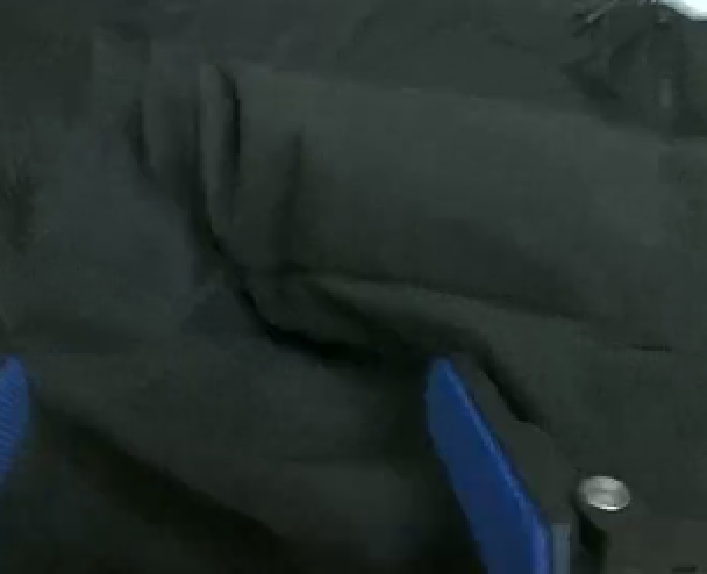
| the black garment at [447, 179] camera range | 16 cm |
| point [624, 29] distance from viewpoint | 31 cm |
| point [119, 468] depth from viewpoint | 15 cm |
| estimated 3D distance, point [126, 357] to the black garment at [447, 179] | 9 cm |
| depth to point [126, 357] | 15 cm |
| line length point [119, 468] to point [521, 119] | 14 cm |
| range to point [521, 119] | 17 cm |
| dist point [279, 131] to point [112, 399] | 8 cm |
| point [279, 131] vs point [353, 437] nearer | point [353, 437] |
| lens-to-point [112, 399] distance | 15 cm |
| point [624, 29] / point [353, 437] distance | 28 cm |
